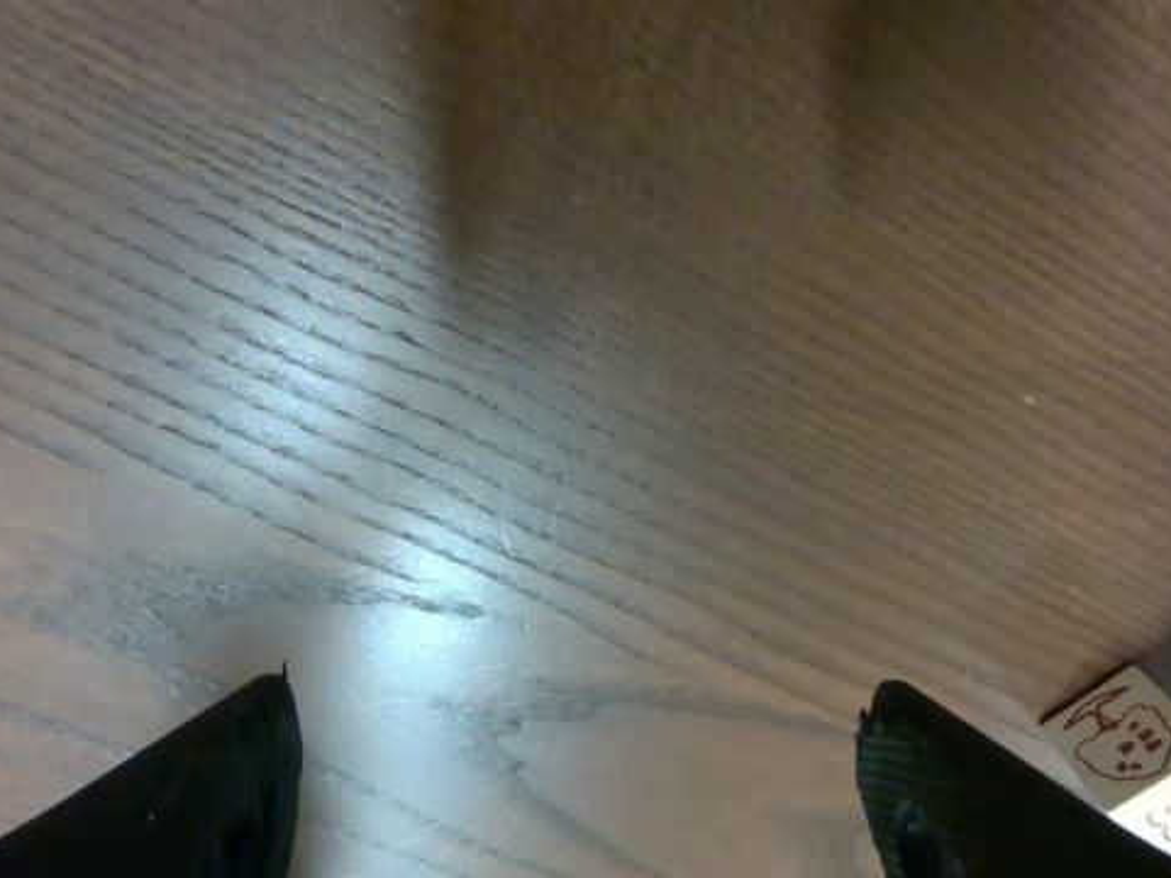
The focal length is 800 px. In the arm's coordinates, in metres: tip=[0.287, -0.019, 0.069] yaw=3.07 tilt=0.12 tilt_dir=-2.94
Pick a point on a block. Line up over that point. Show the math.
Block: at (1169, 788)
Going straight down, the gripper lands at: (535, 441)
Error right in the picture ≈ 0.150 m
Error up in the picture ≈ -0.082 m
Picture right, in the arm's axes = (cos(yaw), sin(yaw)) = (cos(3.07), sin(3.07)) = (-0.997, 0.072)
Picture up, in the arm's axes = (-sin(yaw), cos(yaw)) = (-0.072, -0.997)
Move = error right * picture right + error up * picture up = 0.150 * (-0.997, 0.072) + (-0.082) * (-0.072, -0.997) = (-0.144, 0.093) m
Goal = tip + move = (0.287, -0.019) + (-0.144, 0.093) = (0.143, 0.074) m
Length of the move = sqrt((-0.144)^2 + 0.093^2) = 0.171 m
Lined up before moving (within 0.02 m)? 0.171 >= 0.02, so no
